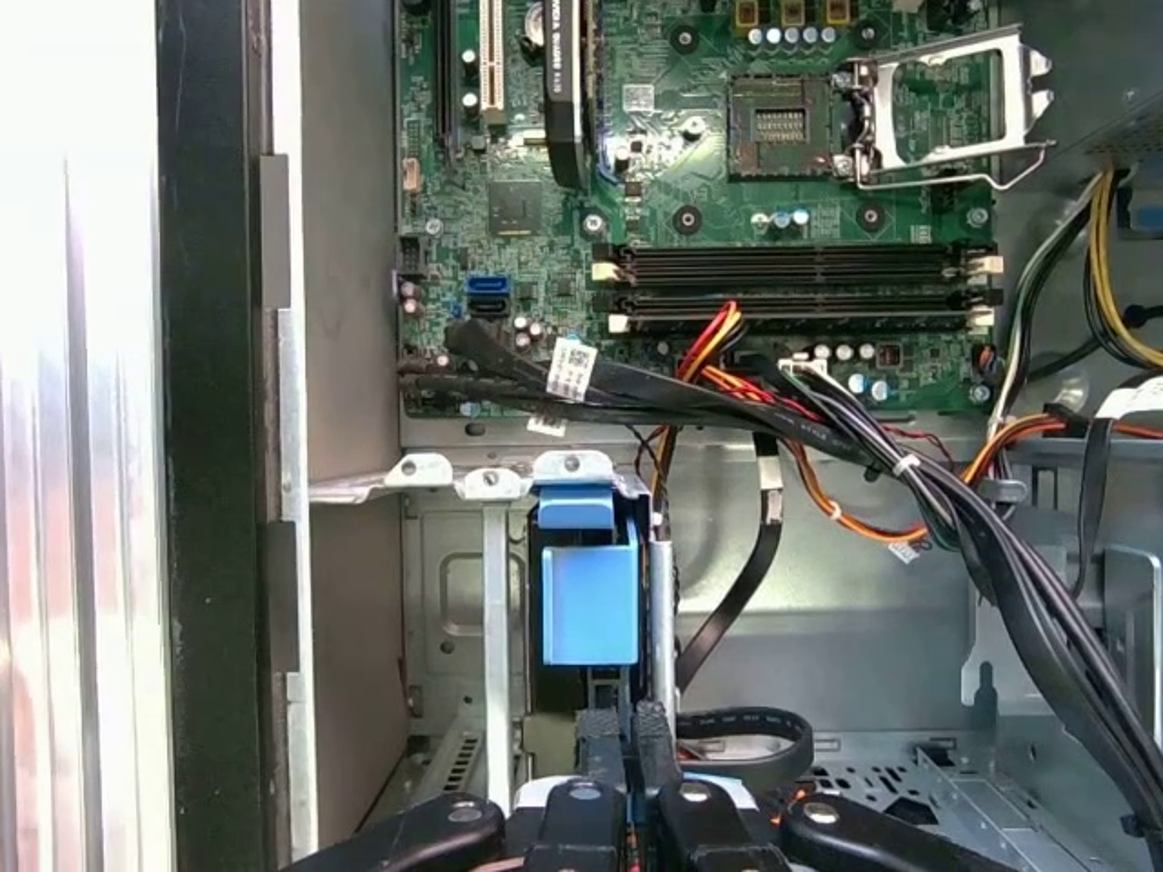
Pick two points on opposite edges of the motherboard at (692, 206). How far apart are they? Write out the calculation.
Actual size ≈ 24.3 cm
Edge pixels: (398, 206), (991, 206)
Size in pixels = 991 - 398 = 593 px
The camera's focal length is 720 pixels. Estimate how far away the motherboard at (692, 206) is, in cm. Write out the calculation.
Distance from the camera = focal length × actual size / size in pixels = 720 × 24.3 / 593 = 29.5 cm
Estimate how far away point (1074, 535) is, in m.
0.230
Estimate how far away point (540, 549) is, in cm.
16.0
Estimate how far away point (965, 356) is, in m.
0.294
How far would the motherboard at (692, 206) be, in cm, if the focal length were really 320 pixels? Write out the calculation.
Distance from the camera = focal length × actual size / size in pixels = 320 × 24.3 / 593 = 13.1 cm
